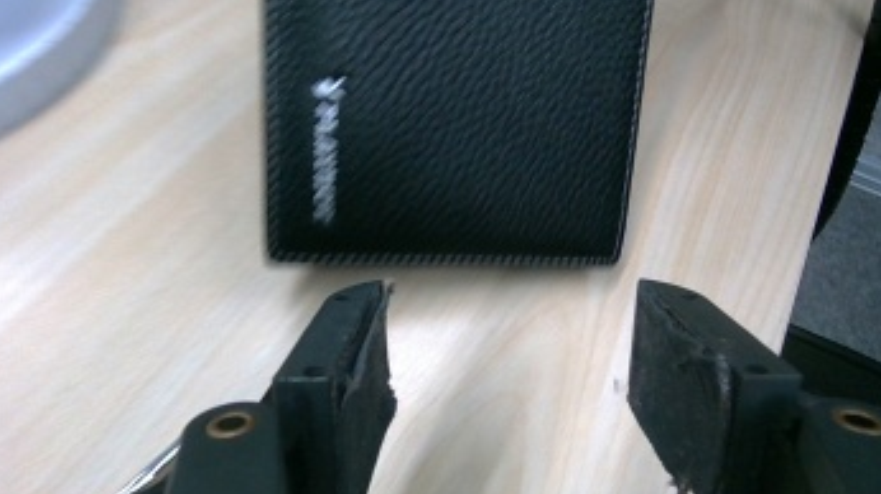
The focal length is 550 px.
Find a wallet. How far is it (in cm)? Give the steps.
Position in the image: (454, 85)
Opposite edges: (266, 120), (635, 120)
Size in the image = 635 − 266 = 369 px
Physical size ≈ 10.0 cm
Depth = focal length × physical size / size in the image = 550 × 10.0 / 369 = 14.9 cm
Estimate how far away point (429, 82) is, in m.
0.143
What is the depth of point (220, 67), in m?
0.203
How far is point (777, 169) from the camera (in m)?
0.203
